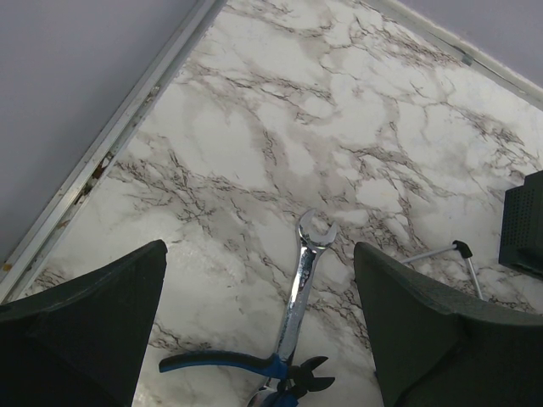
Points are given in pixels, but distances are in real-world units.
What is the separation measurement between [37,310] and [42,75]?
0.799 ft

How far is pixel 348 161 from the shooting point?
38.4 centimetres

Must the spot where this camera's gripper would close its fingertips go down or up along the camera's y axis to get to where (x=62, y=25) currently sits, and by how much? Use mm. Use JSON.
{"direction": "up", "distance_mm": 152}

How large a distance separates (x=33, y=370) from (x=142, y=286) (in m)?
0.06

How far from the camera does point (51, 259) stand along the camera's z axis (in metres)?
0.29

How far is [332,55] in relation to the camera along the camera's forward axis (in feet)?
1.36

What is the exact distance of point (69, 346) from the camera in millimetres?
79

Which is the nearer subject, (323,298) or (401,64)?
(323,298)

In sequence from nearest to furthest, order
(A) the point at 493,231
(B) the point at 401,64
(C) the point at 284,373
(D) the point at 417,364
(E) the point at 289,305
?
(D) the point at 417,364 → (C) the point at 284,373 → (E) the point at 289,305 → (A) the point at 493,231 → (B) the point at 401,64

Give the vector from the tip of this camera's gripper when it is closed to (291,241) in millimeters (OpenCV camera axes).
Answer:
(24, 16, 198)

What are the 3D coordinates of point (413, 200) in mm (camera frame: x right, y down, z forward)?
(165, -8, 392)

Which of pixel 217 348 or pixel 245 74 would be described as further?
pixel 245 74

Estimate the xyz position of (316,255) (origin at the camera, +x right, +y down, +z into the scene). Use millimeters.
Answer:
(43, 50, 346)

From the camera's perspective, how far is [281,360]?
0.30 metres

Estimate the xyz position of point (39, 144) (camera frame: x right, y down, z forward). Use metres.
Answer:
(-0.200, -0.054, 0.280)

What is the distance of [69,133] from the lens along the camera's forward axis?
31.0cm

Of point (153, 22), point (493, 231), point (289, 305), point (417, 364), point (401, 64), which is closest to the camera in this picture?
point (417, 364)

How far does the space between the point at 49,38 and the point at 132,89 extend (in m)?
0.14

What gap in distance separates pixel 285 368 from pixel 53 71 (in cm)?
31.2

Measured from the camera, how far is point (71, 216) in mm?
319

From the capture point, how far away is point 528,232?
0.38 meters

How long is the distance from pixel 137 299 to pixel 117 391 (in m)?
0.03

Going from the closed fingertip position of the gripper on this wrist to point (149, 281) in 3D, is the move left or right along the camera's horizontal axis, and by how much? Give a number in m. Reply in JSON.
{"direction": "left", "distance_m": 0.042}

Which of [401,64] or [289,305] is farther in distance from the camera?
[401,64]

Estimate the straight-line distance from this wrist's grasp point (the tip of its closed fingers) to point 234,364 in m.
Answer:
0.19

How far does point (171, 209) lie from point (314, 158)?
164 mm

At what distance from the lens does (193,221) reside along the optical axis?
328mm
